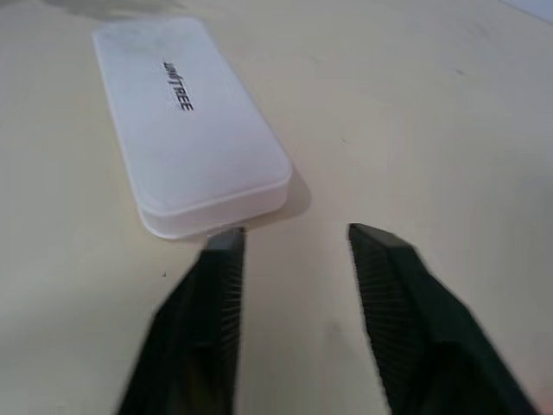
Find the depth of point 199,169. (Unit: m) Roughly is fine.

Approximately 0.16 m

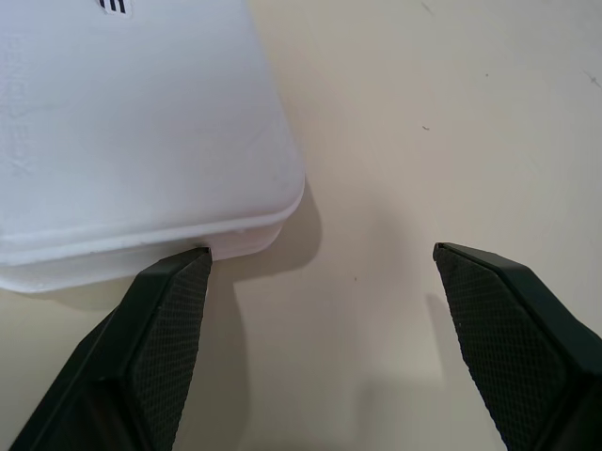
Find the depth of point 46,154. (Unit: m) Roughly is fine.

Approximately 0.08 m

